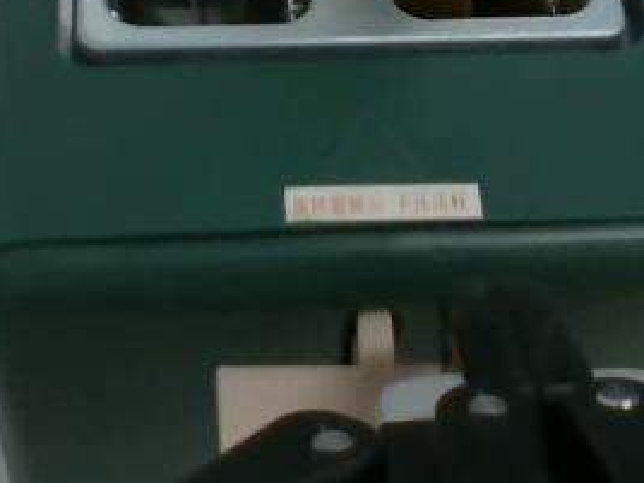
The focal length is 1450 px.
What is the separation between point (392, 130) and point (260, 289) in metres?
0.035

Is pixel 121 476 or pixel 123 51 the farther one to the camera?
pixel 121 476

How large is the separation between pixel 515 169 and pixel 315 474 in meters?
0.104

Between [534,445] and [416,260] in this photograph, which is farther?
[416,260]

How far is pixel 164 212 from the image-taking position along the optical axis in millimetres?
225

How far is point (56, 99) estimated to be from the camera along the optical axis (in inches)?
9.25

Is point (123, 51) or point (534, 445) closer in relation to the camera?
point (534, 445)

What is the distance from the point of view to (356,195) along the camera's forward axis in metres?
0.229

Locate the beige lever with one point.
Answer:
[320,392]

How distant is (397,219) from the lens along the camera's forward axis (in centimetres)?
22.8

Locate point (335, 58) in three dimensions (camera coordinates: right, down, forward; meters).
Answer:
(0.002, -0.031, 0.243)

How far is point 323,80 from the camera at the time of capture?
0.788ft

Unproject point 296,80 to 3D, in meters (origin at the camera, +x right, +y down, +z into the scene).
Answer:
(-0.004, -0.027, 0.240)

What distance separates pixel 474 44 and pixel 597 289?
1.83 inches

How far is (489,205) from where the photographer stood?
23.0 cm

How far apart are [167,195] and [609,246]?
0.229 feet

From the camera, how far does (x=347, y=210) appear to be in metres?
0.228

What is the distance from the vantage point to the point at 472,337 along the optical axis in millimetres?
175
